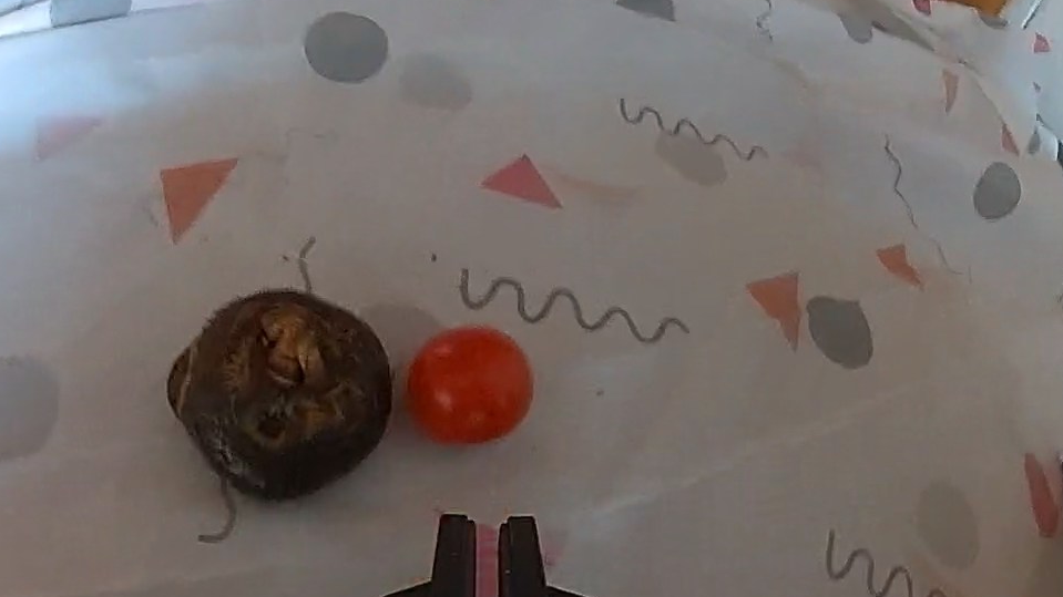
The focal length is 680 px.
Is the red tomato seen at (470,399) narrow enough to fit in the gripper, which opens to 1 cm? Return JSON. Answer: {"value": false}
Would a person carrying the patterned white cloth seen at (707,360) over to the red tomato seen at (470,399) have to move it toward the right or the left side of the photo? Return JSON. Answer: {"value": "left"}
